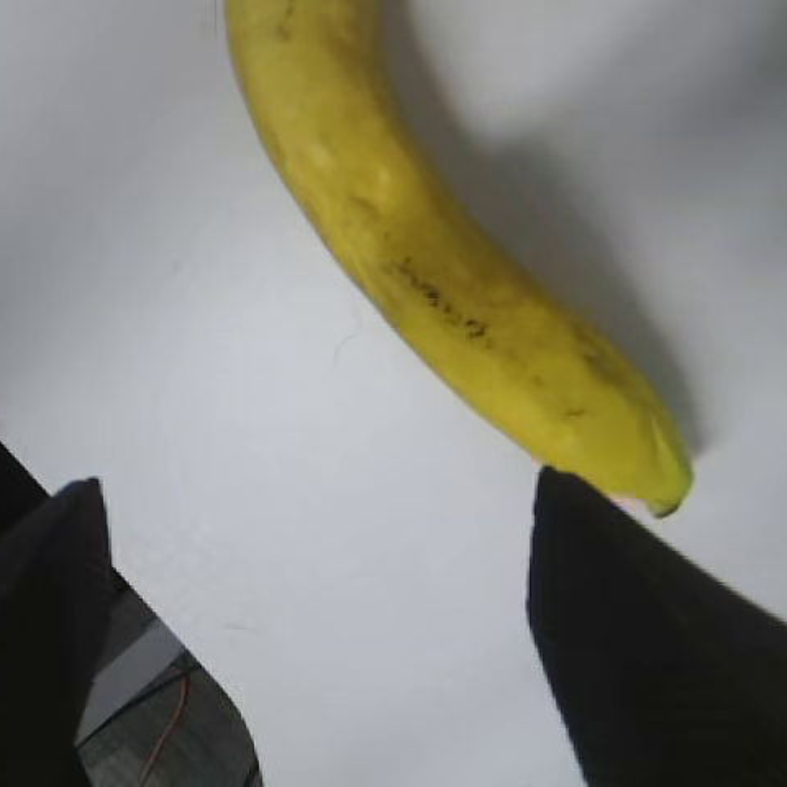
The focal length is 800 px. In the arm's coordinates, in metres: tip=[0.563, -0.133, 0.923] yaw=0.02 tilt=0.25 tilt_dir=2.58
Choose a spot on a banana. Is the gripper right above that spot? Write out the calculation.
Banana: at (453, 287)
Where the gripper would land: (400, 326)
Offset right in the image ≈ 0.016 m
Offset up in the image ≈ 0.022 m
Image right, in the arm's axes = (cos(yaw), sin(yaw)) = (cos(0.02), sin(0.02)) = (1.000, 0.020)
Image up, in the arm's axes = (-sin(yaw), cos(yaw)) = (-0.020, 1.000)
Move = offset right × image right + offset up × image up = 0.016 × (1.000, 0.020) + 0.022 × (-0.020, 1.000) = (0.016, 0.022) m
Goal = tip + move = (0.563, -0.133) + (0.016, 0.022) = (0.579, -0.111) m
Length of the move = √(0.016² + 0.022²) = 0.027 m
Lined up (within 0.02 m)? 0.027 ≥ 0.02, so no
